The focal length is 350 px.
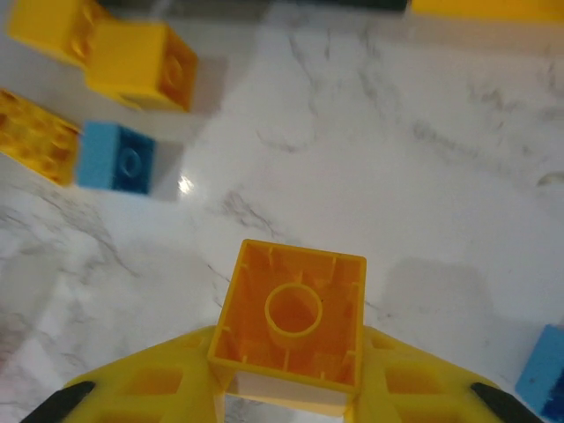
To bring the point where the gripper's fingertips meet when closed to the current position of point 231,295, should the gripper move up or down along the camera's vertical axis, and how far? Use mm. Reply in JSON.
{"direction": "up", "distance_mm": 17}

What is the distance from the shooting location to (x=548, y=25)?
0.486ft

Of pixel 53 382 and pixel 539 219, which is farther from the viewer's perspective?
pixel 53 382

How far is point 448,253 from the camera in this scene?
154 mm

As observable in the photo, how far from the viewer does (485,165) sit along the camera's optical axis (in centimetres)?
15.2

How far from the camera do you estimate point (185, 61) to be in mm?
174

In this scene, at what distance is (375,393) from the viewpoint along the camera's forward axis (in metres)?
0.060

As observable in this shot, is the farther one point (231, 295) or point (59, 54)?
point (59, 54)

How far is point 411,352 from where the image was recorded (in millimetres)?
76

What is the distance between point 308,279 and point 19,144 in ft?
0.599

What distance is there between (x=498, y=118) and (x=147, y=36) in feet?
0.528

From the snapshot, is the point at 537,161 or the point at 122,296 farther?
the point at 122,296

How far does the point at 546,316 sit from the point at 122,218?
20.9 cm

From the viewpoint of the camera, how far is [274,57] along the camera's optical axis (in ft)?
0.575

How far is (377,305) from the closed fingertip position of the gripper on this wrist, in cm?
8.0

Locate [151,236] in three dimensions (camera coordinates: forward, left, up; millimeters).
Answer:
(187, 71, -12)

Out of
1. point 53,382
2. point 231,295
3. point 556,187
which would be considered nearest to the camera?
point 231,295

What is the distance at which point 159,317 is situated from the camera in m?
0.185

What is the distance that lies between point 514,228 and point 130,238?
0.188m

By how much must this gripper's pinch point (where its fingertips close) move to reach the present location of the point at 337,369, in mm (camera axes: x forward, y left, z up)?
(-14, -12, 0)

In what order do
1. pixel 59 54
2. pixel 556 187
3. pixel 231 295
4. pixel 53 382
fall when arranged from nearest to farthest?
pixel 231 295 → pixel 556 187 → pixel 59 54 → pixel 53 382

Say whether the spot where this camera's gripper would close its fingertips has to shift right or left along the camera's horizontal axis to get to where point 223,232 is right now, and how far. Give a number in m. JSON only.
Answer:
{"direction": "left", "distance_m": 0.031}

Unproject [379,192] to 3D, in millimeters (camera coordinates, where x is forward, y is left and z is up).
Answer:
(162, -45, 10)

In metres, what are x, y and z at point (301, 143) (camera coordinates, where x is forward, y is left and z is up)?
(0.171, -0.010, 0.035)

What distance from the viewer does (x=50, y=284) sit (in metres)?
0.201

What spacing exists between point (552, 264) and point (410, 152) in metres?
0.076

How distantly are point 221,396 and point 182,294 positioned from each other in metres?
0.115
